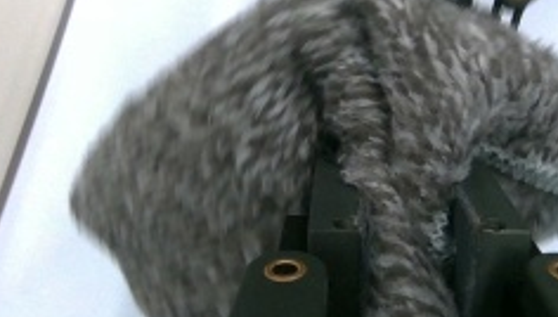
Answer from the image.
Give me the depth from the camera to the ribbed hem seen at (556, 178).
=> 8.8cm
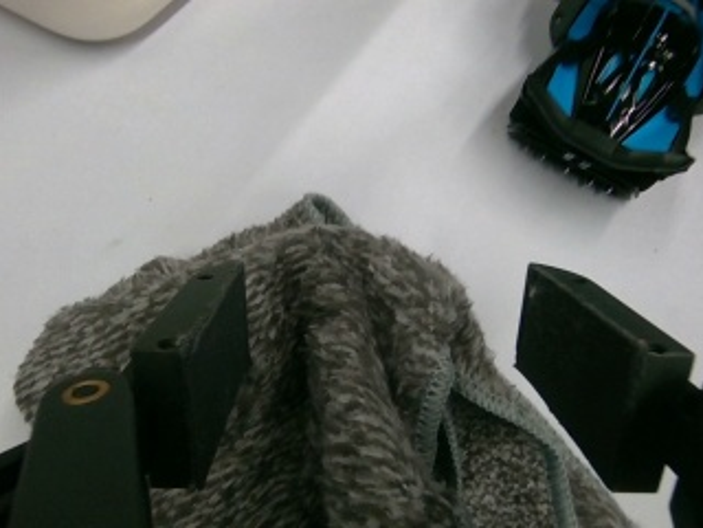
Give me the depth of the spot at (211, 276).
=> 9.1cm
